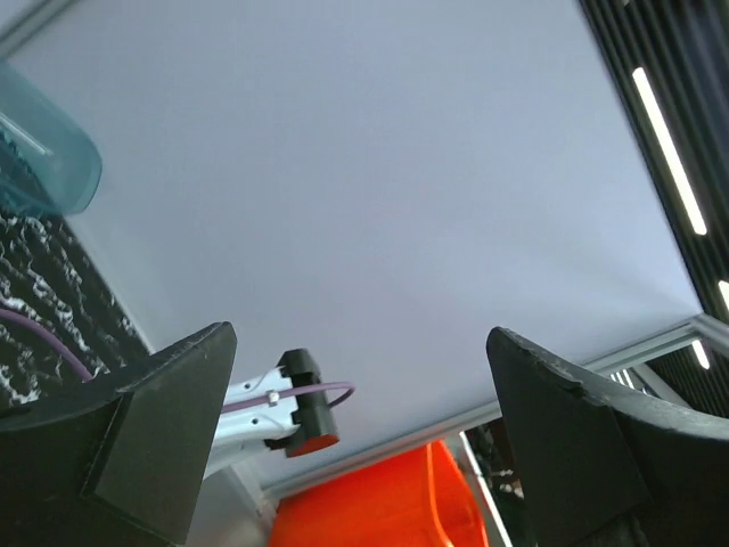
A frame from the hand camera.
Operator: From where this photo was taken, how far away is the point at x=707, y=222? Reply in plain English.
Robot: The camera sees the point at x=707, y=222 at a depth of 2654 millimetres.
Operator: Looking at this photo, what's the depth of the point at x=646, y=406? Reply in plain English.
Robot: Measured from the camera, the point at x=646, y=406 is 80 millimetres away.
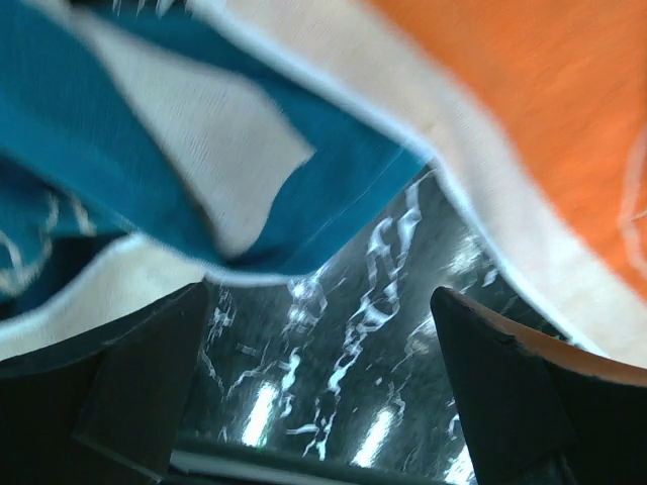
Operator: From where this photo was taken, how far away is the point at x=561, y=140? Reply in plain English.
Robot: The camera sees the point at x=561, y=140 at a depth of 224 millimetres.
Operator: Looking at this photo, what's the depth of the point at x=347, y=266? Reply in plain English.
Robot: Measured from the camera, the point at x=347, y=266 is 246 millimetres away.
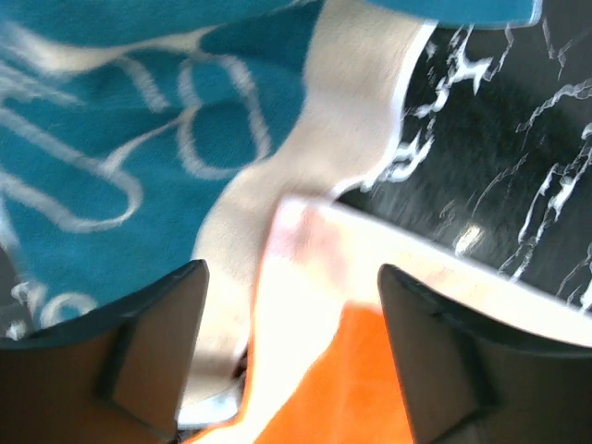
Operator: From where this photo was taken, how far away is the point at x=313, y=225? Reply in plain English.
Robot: The camera sees the point at x=313, y=225 at a depth of 200 millimetres.
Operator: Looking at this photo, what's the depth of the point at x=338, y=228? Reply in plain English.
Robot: Measured from the camera, the point at x=338, y=228 is 202 millimetres away.
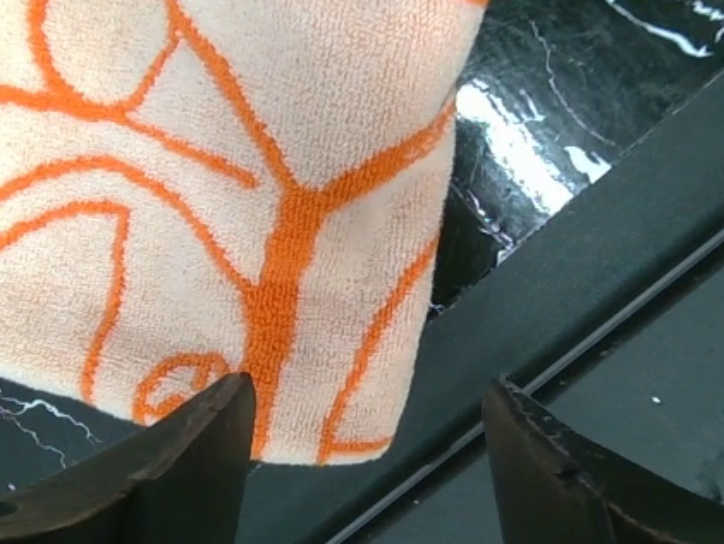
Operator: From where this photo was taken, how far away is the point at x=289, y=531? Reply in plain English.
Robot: The camera sees the point at x=289, y=531 at a depth of 227 millimetres.
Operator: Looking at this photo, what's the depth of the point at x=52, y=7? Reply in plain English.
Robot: Measured from the camera, the point at x=52, y=7 is 185 millimetres away.
